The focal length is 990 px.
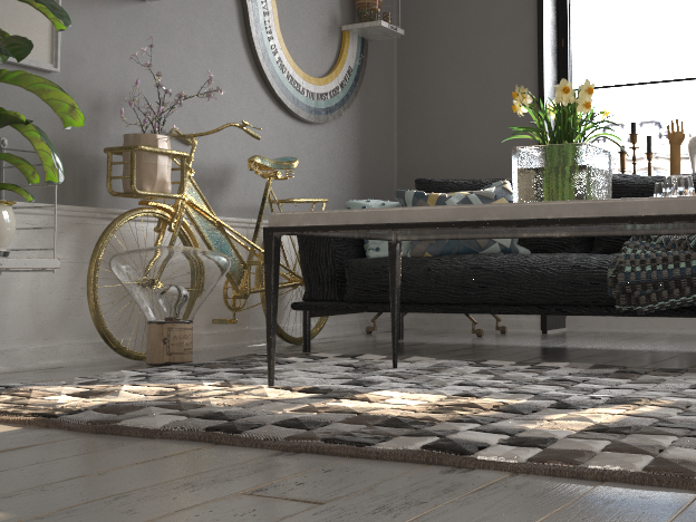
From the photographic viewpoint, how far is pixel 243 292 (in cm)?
439

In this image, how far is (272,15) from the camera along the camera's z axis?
4872mm

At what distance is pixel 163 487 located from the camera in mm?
1604

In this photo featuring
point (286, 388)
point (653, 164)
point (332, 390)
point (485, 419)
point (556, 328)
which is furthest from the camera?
point (653, 164)

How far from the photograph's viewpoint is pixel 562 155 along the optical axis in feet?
8.53

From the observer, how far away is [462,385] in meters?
2.80

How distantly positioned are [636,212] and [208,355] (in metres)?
2.37

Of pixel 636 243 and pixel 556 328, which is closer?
pixel 636 243

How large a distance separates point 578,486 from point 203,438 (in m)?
0.80

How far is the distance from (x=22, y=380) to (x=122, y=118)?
3.70ft

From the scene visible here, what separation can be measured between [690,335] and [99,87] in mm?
3245

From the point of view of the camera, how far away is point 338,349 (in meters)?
4.39

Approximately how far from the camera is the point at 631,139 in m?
5.24

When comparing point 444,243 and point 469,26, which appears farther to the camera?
point 469,26

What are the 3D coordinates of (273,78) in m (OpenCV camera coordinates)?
(-0.36, -0.90, 4.88)

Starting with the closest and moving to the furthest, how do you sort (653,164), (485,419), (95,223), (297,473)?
1. (297,473)
2. (485,419)
3. (95,223)
4. (653,164)

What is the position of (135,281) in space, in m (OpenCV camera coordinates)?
(-0.75, 0.07, 3.57)

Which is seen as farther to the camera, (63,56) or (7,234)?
(63,56)

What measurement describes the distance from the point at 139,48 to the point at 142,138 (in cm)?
52

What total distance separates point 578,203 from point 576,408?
48 cm

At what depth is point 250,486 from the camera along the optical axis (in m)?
1.60

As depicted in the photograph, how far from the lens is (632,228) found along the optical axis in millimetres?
2635

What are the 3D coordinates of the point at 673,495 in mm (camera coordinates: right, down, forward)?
(488, 353, 1467)
